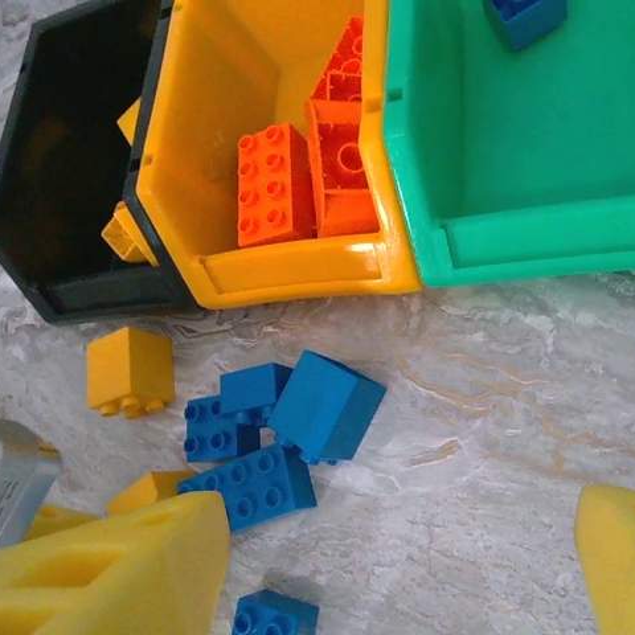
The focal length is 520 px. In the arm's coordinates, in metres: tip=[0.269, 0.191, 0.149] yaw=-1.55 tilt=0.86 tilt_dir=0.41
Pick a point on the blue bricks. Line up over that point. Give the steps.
Blue bricks: pixel (322, 404)
Spot straight below the gripper: (534, 501)
Offset right in the image ≈ -0.080 m
Offset up in the image ≈ 0.041 m
Image right, in the arm's axes = (cos(yaw), sin(yaw)) = (cos(-1.55), sin(-1.55)) = (0.021, -1.000)
Image up, in the arm's axes = (-sin(yaw), cos(yaw)) = (1.000, 0.021)
Move = offset right * image right + offset up * image up = -0.080 * (0.021, -1.000) + 0.041 * (1.000, 0.021) = (0.039, 0.081) m
Goal = tip + move = (0.269, 0.191) + (0.039, 0.081) = (0.308, 0.272) m
Length of the move = sqrt(0.039^2 + 0.081^2) = 0.090 m
Already lined up (within 0.02 m)? 0.090 >= 0.02, so no
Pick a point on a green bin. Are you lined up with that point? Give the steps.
Green bin: pixel (593, 146)
Spot straight below the gripper: (534, 501)
Offset right in the image ≈ 0.044 m
Offset up in the image ≈ 0.153 m
Image right, in the arm's axes = (cos(yaw), sin(yaw)) = (cos(-1.55), sin(-1.55)) = (0.021, -1.000)
Image up, in the arm's axes = (-sin(yaw), cos(yaw)) = (1.000, 0.021)
Move = offset right * image right + offset up * image up = 0.044 * (0.021, -1.000) + 0.153 * (1.000, 0.021) = (0.154, -0.041) m
Goal = tip + move = (0.269, 0.191) + (0.154, -0.041) = (0.423, 0.150) m
Length of the move = sqrt(0.154^2 + (-0.041)^2) = 0.159 m
Lined up (within 0.02 m)? 0.159 >= 0.02, so no
